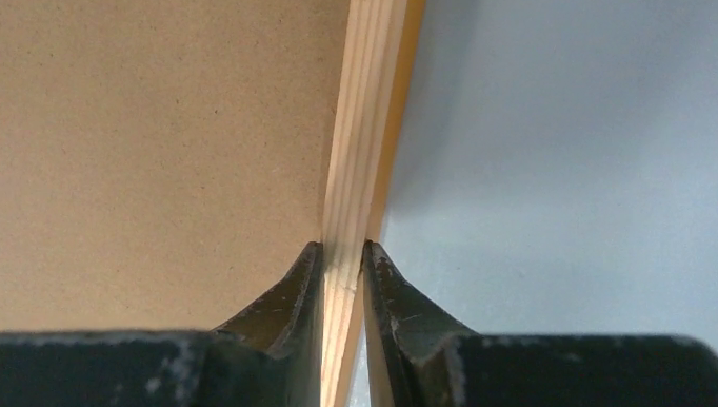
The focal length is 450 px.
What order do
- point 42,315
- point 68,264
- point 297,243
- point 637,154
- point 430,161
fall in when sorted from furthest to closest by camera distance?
point 42,315 → point 68,264 → point 297,243 → point 430,161 → point 637,154

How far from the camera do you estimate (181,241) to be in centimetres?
18.8

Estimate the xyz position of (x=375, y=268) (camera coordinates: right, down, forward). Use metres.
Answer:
(0.004, 0.016, 0.116)

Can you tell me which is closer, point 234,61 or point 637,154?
point 637,154

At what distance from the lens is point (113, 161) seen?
18.3cm

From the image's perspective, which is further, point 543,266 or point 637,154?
point 543,266

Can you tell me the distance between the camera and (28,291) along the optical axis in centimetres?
25.2

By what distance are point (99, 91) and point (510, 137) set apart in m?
0.151

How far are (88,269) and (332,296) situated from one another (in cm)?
14.0

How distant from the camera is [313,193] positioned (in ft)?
0.512

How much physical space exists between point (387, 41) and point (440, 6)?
17 mm

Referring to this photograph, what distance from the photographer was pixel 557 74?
0.119m

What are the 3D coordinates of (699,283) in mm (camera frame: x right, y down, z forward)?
(94, 22, 127)

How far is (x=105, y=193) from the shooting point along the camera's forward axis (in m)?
0.193

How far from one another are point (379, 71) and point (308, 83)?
0.082 ft

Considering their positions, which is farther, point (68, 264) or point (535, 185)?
point (68, 264)

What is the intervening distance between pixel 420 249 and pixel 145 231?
120 millimetres

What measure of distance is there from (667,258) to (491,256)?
4.8cm

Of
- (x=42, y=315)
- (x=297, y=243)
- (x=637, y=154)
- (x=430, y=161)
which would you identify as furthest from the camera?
(x=42, y=315)

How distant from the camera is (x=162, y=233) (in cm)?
19.1

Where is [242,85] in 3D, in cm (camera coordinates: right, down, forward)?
(-3.8, -3.9, 14.7)

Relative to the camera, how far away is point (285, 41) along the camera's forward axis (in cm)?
13.6

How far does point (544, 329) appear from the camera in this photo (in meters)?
0.150
